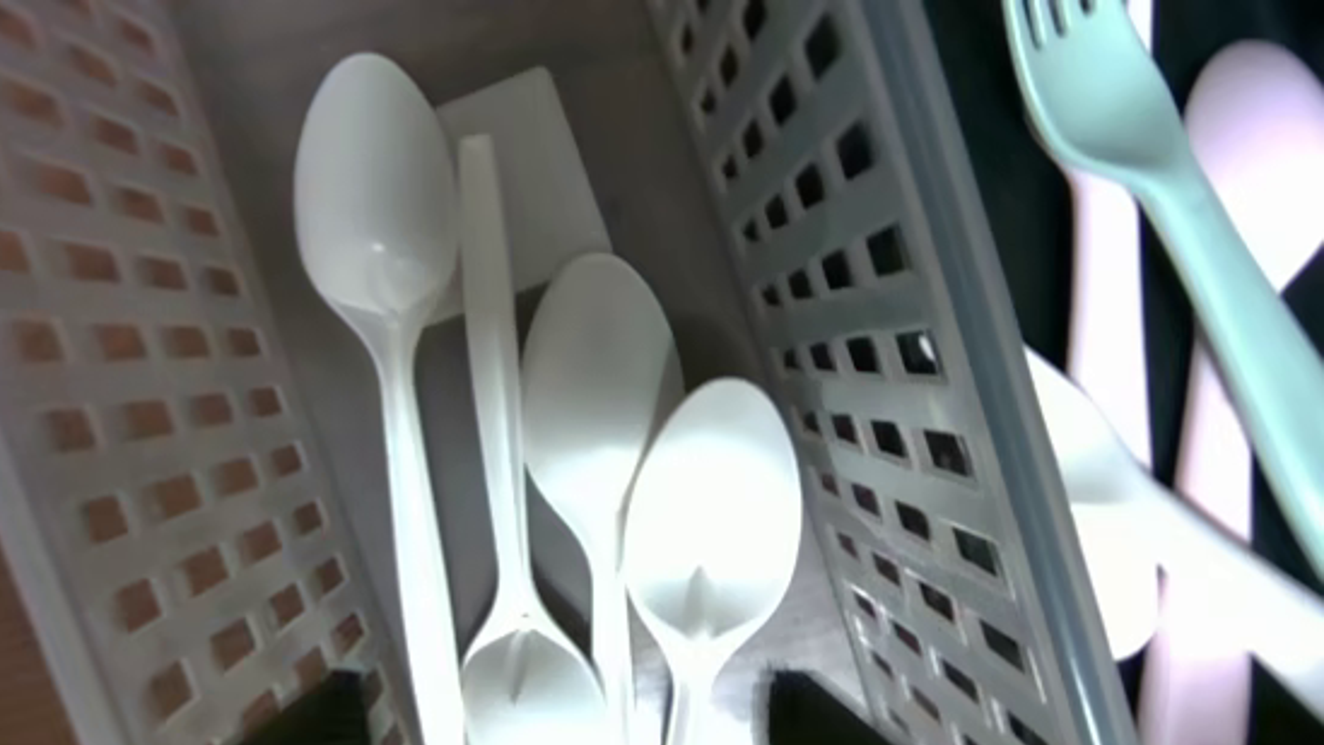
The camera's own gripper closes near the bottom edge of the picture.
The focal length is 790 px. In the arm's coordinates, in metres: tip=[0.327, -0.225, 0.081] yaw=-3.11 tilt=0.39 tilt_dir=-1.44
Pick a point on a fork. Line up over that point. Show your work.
Fork: at (1091, 83)
Spot straight below the gripper: (570, 554)
Gap right in the image ~ 0.102 m
Gap up in the image ~ 0.100 m
Image right, in the arm's axes = (cos(yaw), sin(yaw)) = (cos(-3.11), sin(-3.11)) = (-1.000, -0.032)
Image up, in the arm's axes = (-sin(yaw), cos(yaw)) = (0.032, -1.000)
Move = gap right * image right + gap up * image up = 0.102 * (-1.000, -0.032) + 0.100 * (0.032, -1.000) = (-0.099, -0.103) m
Target = tip + move = (0.327, -0.225) + (-0.099, -0.103) = (0.228, -0.328) m
Length of the move = sqrt((-0.099)**2 + (-0.103)**2) = 0.143 m
Lined up to begin with (within 0.02 m)? 0.143 >= 0.02, so no
